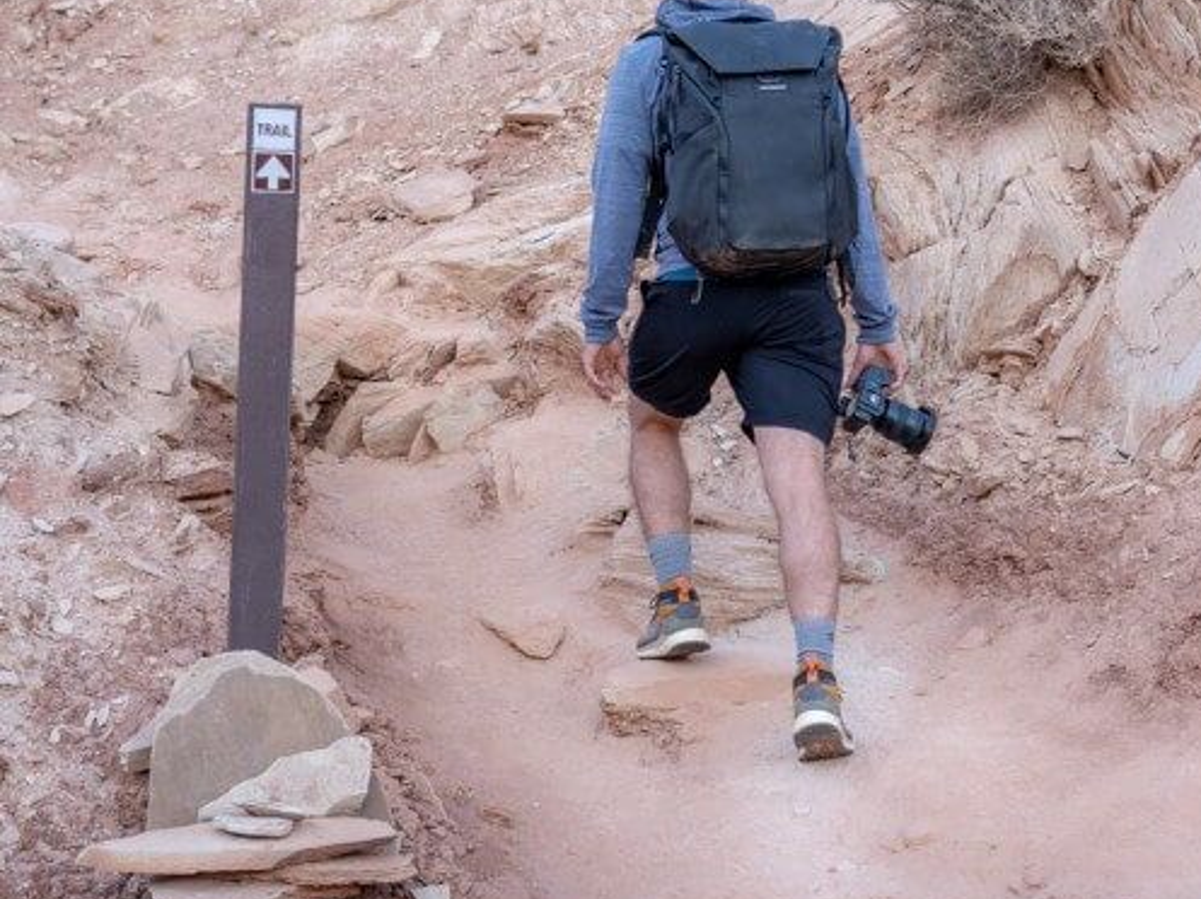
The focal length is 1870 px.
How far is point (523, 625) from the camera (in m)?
5.070
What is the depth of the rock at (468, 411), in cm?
675.8
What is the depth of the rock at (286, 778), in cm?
360.0
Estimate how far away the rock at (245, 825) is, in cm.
347.1
